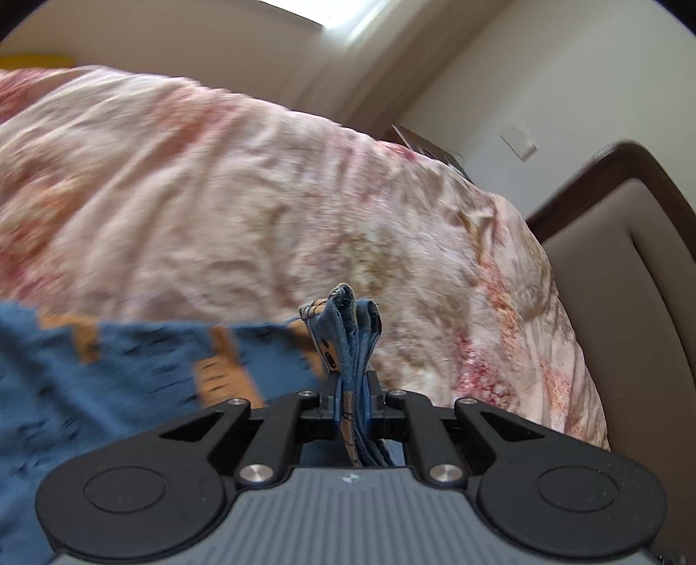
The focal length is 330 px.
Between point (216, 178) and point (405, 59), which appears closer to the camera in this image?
point (216, 178)

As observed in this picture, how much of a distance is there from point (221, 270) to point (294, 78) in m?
1.43

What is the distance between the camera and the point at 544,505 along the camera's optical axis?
0.04 m

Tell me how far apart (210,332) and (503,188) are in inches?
48.63

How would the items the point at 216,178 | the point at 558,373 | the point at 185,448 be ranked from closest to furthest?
the point at 185,448
the point at 216,178
the point at 558,373

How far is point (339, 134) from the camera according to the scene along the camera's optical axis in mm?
430

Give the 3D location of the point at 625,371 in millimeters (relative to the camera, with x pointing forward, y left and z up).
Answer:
(611, -725, -187)

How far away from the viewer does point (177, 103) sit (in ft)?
0.88

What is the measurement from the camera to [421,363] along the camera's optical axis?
0.33 metres

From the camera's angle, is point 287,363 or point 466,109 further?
point 466,109

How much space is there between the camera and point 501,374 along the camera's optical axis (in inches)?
15.12

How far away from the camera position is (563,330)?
630 mm

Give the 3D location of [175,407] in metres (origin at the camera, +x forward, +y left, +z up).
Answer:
(0.172, 0.110, -0.066)

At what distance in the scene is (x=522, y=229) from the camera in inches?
27.70

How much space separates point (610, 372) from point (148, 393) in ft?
3.15

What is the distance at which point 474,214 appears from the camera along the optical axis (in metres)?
0.59

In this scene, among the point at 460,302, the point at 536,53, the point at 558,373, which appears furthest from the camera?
the point at 536,53

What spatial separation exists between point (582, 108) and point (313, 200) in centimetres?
116.2

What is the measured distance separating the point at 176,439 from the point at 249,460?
0.03 meters

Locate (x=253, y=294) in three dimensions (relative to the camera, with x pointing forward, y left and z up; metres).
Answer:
(0.252, 0.080, 0.005)

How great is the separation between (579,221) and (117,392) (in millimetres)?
1021

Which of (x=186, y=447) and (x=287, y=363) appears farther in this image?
(x=287, y=363)

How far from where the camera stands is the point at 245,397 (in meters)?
0.20
